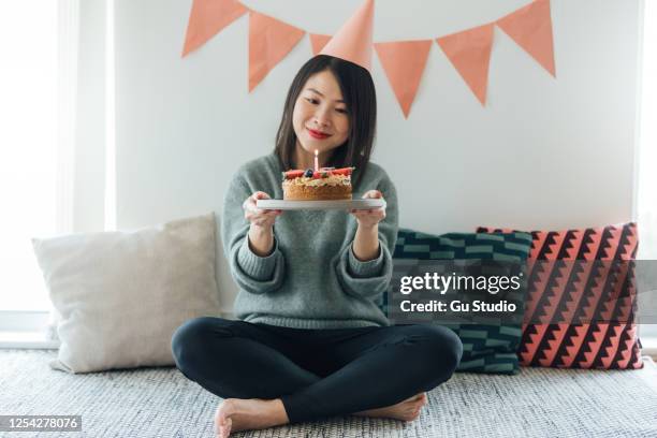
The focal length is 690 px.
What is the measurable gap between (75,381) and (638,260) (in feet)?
5.40

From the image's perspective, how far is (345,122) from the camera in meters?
1.68

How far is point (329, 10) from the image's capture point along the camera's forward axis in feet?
6.47

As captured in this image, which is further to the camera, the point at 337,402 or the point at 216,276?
the point at 216,276

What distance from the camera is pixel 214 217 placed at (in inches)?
80.0

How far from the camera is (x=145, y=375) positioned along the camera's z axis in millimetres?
1831

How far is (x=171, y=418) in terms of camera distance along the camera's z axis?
1505 mm

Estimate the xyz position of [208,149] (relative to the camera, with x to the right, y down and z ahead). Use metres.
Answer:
(-0.35, -0.20, 2.03)

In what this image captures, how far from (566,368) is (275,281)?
88 centimetres

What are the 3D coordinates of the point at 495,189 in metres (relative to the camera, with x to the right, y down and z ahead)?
(0.49, -0.09, 2.01)

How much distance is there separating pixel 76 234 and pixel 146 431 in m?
0.71

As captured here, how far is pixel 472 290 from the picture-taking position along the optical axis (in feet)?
6.17

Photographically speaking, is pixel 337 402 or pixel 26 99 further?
pixel 26 99

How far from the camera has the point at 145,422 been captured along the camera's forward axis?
147cm

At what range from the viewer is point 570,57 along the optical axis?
6.48 ft

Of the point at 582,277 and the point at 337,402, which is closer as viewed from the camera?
the point at 337,402

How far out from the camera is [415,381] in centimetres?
143

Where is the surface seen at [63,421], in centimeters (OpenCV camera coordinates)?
(-56, 43, 146)

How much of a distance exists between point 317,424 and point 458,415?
0.32m

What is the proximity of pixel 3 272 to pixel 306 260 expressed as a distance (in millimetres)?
1069

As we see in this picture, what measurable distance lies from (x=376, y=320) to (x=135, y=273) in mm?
684
